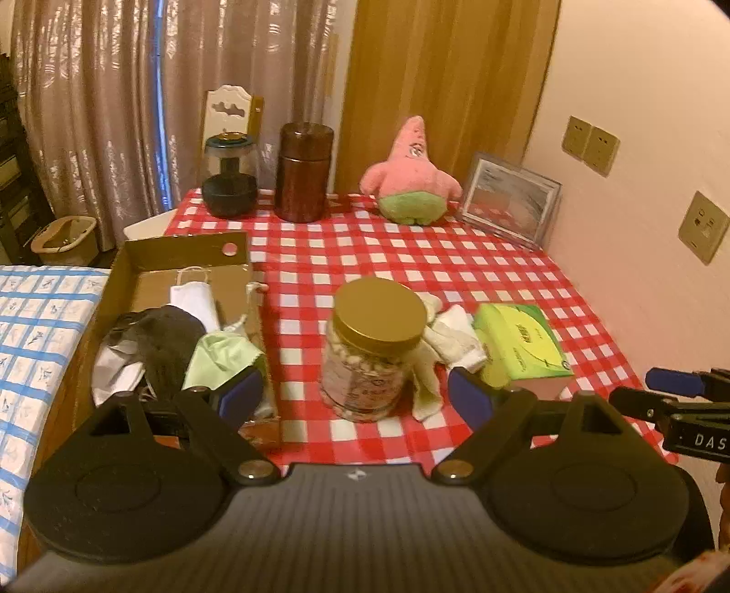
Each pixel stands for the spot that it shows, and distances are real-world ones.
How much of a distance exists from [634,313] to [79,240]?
2.165m

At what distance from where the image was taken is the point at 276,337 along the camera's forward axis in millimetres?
451

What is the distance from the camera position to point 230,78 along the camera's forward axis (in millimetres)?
1250

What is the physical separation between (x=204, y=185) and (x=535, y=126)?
2.724 ft

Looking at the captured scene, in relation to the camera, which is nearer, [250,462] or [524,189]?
[250,462]

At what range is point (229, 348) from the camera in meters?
0.346

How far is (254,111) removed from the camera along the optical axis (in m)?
1.011

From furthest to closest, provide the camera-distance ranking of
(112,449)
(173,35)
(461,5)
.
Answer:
(173,35)
(461,5)
(112,449)

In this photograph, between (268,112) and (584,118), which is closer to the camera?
(584,118)

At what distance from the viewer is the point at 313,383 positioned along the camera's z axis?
0.400 meters

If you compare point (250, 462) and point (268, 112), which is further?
point (268, 112)

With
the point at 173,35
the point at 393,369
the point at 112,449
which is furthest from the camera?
the point at 173,35

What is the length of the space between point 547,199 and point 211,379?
0.747 meters

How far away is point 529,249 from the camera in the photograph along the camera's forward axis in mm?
727

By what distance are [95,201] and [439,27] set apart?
1.865 metres

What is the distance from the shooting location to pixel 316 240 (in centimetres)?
65.2

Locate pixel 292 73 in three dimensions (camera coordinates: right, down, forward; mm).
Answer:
(-280, -961, 1277)

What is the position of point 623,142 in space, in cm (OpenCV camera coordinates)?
(52.7, -28.9, 46.5)

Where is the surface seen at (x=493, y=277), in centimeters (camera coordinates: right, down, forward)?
(26.7, -2.4, 62.5)

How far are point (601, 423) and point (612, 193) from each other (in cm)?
67.7

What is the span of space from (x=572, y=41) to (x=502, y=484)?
3.062ft

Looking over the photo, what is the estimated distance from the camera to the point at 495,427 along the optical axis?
0.074m

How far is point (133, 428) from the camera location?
70mm
